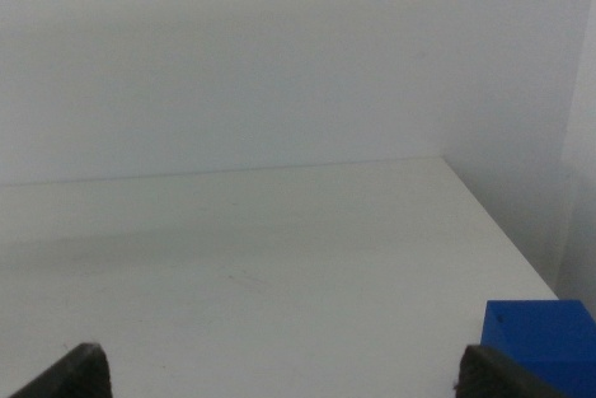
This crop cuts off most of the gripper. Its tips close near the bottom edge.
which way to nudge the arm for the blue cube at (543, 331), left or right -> right
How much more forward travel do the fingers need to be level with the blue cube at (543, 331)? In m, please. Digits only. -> 0.161
